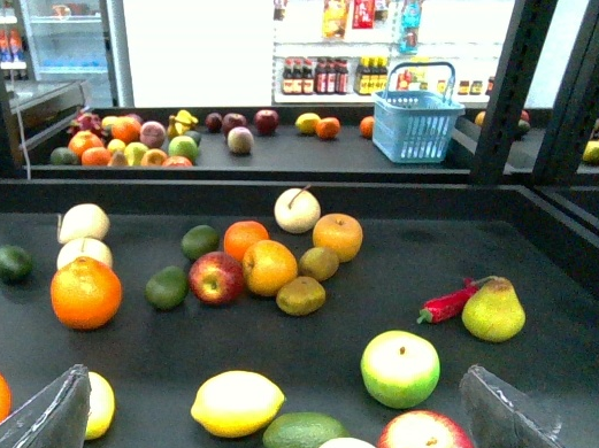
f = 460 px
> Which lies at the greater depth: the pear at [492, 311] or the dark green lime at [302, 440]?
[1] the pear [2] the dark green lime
1
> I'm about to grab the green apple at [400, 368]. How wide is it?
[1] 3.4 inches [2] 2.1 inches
1
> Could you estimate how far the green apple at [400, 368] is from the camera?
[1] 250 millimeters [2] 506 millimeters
2
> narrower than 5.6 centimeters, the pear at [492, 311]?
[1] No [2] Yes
1
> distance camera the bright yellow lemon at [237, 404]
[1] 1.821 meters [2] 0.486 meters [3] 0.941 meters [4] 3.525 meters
2
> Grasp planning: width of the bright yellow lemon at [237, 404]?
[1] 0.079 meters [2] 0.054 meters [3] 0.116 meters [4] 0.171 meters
1
